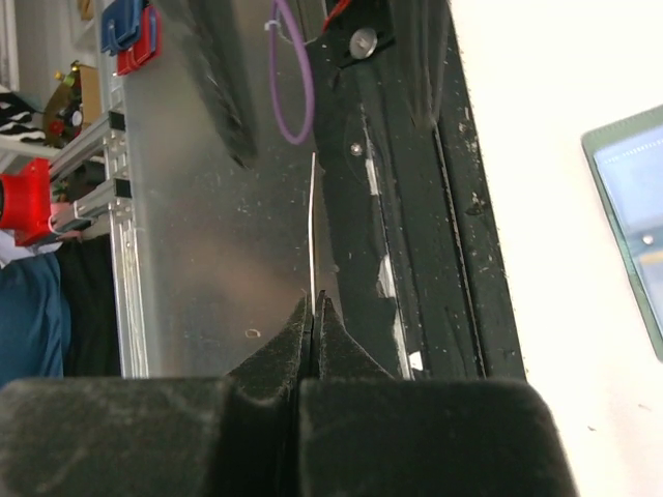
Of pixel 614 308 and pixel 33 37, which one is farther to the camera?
pixel 33 37

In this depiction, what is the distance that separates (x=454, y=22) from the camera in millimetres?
341

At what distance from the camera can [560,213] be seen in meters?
0.292

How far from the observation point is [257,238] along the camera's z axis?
18.90 inches

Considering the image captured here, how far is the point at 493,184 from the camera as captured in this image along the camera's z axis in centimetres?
32.0

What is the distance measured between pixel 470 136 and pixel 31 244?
0.951 metres

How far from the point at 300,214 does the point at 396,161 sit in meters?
0.122

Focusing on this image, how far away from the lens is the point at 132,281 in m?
0.657

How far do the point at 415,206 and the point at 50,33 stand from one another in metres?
2.609

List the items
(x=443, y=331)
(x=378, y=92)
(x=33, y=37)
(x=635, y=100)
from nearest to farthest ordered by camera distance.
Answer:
(x=635, y=100) < (x=443, y=331) < (x=378, y=92) < (x=33, y=37)

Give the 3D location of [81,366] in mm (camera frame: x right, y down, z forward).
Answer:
(-546, 249, 868)

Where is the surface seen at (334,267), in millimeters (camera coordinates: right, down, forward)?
(0, 17, 412)

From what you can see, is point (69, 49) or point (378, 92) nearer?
point (378, 92)

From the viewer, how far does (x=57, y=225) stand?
0.789m

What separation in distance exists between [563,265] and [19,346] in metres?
0.962

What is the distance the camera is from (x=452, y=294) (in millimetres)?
342

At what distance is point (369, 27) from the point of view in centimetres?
38.6

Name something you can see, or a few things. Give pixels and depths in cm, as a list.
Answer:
- card (311, 222): 42.3 cm
